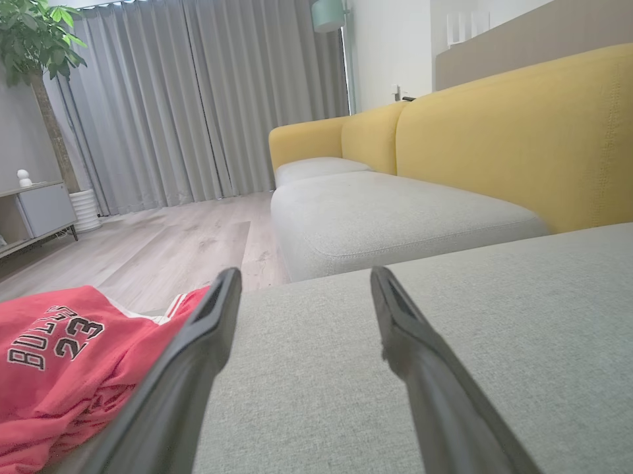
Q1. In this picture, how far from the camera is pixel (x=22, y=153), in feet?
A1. 8.1

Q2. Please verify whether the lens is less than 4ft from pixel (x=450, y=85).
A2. no

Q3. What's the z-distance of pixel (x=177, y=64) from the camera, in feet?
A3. 10.7

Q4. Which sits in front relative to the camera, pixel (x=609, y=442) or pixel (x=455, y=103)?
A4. pixel (x=609, y=442)

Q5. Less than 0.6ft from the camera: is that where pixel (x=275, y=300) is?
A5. no

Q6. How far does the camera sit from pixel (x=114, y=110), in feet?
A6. 10.7

